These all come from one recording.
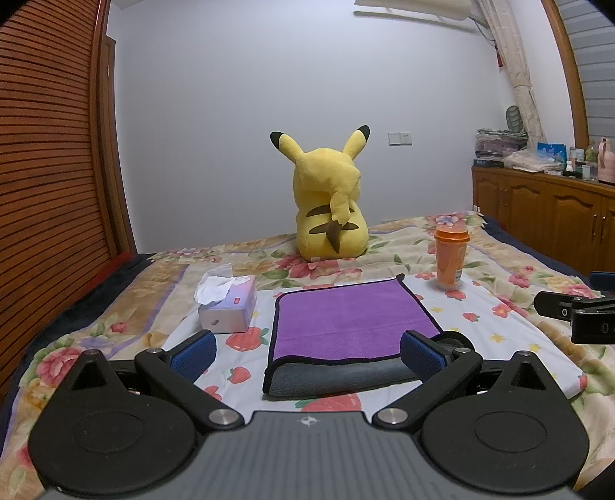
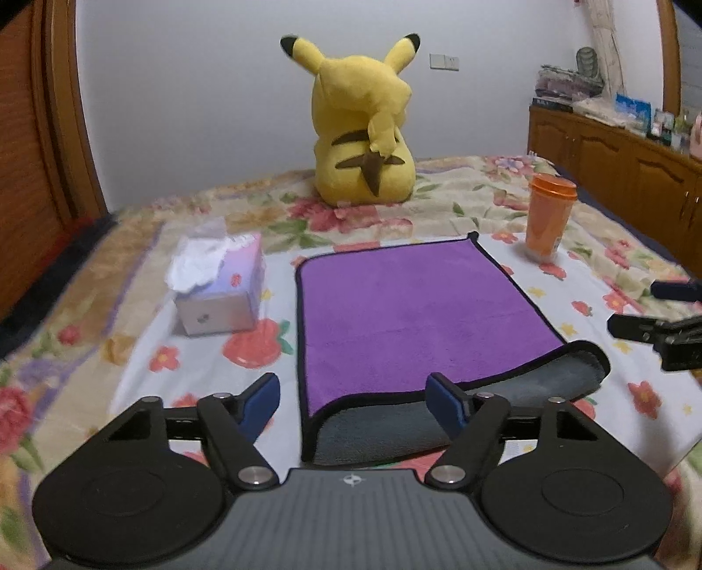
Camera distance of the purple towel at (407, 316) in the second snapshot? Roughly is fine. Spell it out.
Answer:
Thirty-seven centimetres
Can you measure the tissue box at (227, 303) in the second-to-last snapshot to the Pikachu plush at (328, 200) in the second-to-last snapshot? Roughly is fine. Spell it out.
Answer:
Forty-nine centimetres
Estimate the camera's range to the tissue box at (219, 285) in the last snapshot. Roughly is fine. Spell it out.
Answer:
Thirty-three centimetres
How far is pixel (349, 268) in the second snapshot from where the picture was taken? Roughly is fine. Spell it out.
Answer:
Forty-six centimetres
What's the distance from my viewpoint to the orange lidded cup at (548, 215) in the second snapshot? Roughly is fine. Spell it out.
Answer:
Forty-two centimetres
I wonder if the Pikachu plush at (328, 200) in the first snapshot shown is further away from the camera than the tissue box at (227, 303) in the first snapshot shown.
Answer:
Yes
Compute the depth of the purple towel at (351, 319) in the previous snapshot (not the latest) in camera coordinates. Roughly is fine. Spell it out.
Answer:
Fifty-two centimetres
